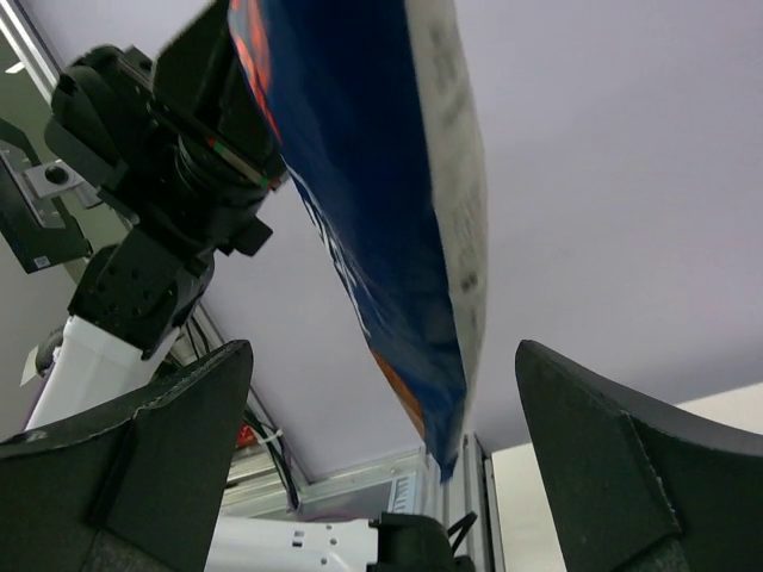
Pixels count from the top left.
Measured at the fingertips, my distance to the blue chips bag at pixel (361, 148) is 8.6 cm.
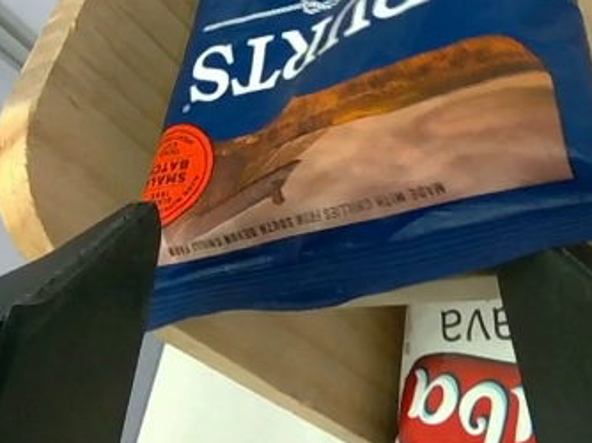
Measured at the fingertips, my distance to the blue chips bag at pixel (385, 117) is 3.0 cm.
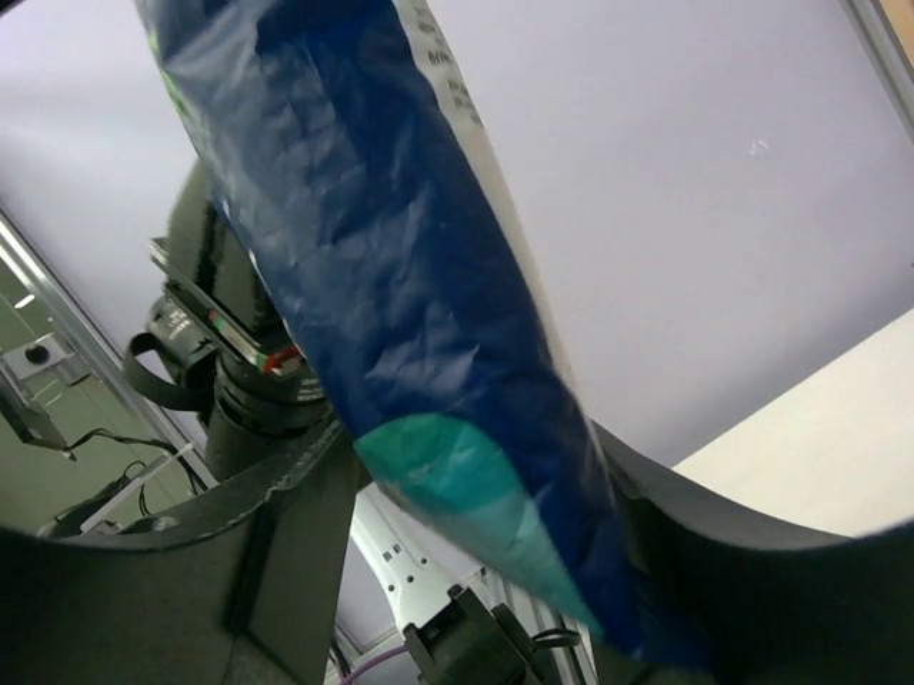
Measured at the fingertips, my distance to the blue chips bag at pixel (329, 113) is 8.5 cm.
